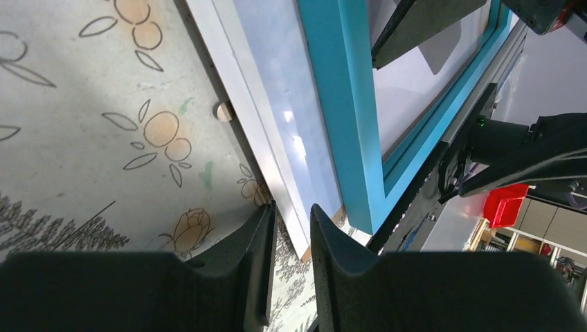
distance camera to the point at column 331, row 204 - 19.4 cm
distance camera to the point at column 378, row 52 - 17.0 cm
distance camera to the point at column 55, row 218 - 8.5 cm
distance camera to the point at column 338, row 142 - 16.5 cm
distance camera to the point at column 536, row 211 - 382.6 cm
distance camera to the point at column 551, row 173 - 13.2 cm
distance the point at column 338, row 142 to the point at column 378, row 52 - 5.8 cm
